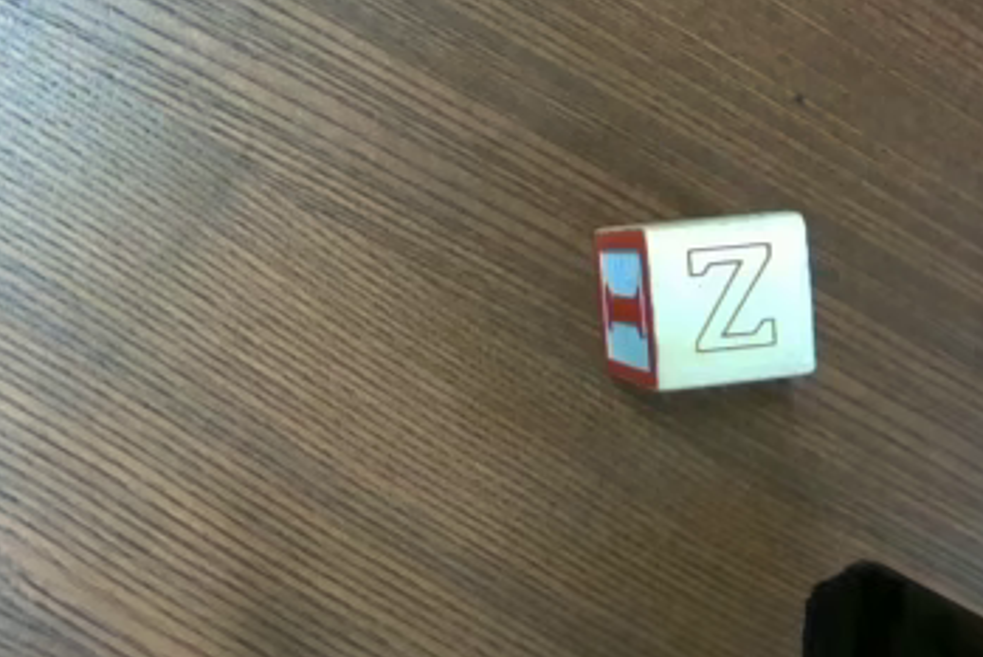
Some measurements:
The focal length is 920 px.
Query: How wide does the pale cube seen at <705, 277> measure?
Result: approx. 3.7 cm
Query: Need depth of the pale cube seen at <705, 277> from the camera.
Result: approx. 16.3 cm
